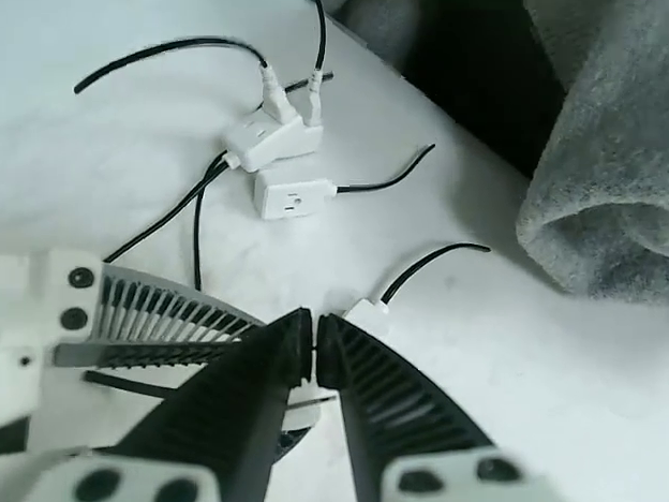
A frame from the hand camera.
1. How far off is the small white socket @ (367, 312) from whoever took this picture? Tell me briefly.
29.5 cm.
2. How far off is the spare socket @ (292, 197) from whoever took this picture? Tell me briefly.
31.9 cm.
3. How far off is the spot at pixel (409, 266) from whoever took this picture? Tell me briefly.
33.2 cm.
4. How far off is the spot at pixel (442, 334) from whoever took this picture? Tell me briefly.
31.2 cm.
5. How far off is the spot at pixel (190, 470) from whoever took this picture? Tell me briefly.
7.6 cm.
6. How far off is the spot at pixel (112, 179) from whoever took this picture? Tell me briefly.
30.6 cm.
